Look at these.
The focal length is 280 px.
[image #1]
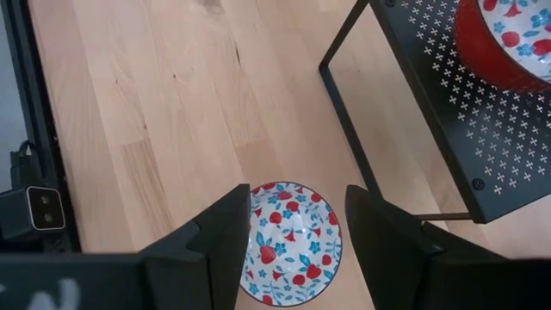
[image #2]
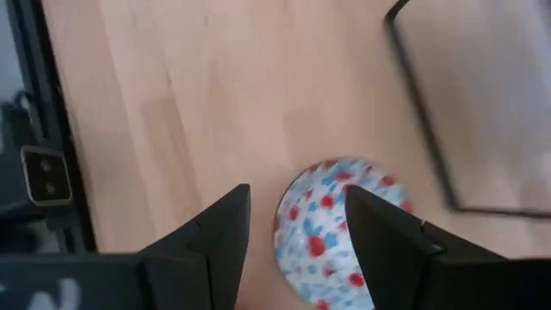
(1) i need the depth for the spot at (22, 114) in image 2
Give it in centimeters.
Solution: 21.9
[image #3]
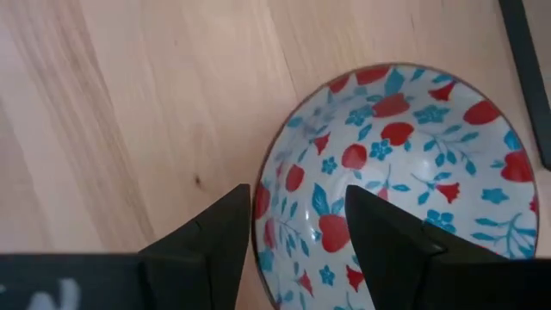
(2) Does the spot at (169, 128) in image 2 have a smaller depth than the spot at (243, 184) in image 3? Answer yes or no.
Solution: no
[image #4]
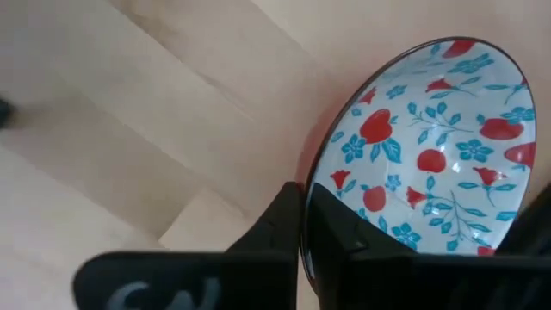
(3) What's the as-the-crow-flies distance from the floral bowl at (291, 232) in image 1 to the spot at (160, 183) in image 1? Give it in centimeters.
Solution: 16.6
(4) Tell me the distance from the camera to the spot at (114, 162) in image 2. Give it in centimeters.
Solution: 25.5
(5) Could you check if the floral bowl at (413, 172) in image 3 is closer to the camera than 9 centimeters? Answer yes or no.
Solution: no
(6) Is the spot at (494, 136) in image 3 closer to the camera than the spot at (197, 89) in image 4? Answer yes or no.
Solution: yes
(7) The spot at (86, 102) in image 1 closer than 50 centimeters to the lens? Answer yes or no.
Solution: yes
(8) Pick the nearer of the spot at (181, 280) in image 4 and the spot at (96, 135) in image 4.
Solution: spot at (181, 280) in image 4
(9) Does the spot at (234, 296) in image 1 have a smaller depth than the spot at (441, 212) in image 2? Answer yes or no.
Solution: yes
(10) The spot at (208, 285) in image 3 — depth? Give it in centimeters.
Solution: 5.6
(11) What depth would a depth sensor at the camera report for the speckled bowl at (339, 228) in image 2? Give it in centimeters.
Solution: 26.5
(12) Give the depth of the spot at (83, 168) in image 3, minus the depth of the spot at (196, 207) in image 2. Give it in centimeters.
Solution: -11.9
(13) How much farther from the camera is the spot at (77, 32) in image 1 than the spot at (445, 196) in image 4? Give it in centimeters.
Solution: 19.6
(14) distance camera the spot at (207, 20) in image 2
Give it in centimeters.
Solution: 28.4
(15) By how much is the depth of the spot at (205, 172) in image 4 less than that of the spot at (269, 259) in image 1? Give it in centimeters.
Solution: 15.2
